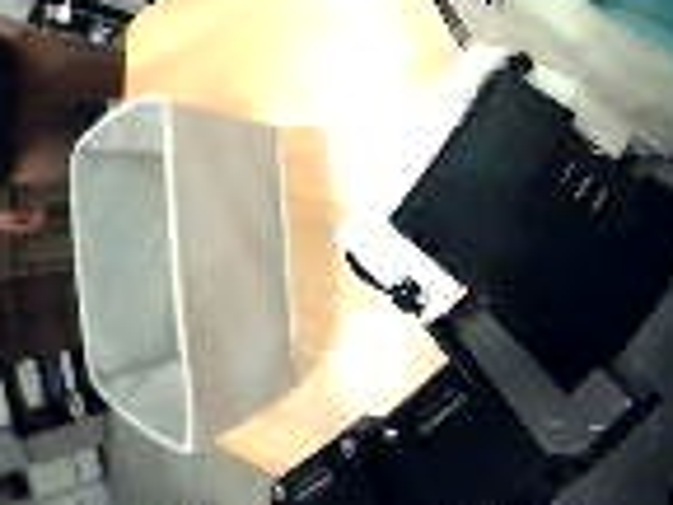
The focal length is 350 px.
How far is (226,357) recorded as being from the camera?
0.32m

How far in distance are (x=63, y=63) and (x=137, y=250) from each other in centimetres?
50.0

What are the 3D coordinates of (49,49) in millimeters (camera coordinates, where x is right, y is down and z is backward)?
(-594, -422, -499)

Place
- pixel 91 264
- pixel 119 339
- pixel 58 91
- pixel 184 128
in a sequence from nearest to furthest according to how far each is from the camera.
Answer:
pixel 184 128, pixel 91 264, pixel 119 339, pixel 58 91

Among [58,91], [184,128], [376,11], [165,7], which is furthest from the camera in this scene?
[58,91]

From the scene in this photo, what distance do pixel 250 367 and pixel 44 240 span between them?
2094mm

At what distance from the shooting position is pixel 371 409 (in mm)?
380

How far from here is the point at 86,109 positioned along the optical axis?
174.1 cm

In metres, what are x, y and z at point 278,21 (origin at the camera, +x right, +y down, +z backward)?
(-0.060, -0.279, -0.367)

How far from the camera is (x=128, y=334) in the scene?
0.44 metres

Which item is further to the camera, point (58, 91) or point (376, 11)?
point (58, 91)

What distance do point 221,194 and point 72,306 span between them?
231.9cm

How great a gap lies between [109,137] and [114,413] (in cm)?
279.2

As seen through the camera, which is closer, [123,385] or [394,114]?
[394,114]

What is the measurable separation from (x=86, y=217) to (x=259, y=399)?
0.31 metres

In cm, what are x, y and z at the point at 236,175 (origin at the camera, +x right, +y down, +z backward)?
(-9.6, -7.4, -32.7)

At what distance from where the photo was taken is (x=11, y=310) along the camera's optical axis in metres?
1.57

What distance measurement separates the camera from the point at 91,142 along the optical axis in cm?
34.7

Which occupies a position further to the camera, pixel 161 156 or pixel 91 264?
pixel 161 156

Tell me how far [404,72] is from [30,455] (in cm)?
322.5

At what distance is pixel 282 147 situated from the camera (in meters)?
0.39

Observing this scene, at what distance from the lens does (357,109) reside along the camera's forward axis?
342 millimetres

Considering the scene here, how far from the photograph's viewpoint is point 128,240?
436 millimetres
